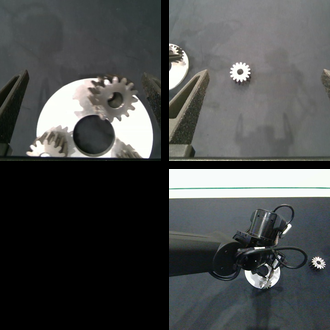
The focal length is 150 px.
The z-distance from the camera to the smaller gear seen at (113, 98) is 0.15 m.
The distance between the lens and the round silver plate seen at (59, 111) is 0.17 m.
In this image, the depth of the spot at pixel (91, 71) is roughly 0.18 m.
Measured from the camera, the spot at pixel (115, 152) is 0.17 m away.
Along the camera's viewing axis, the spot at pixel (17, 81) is 0.10 m out.
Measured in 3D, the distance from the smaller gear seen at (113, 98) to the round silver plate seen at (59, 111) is 0.06 m.
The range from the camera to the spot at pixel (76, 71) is 0.18 m.
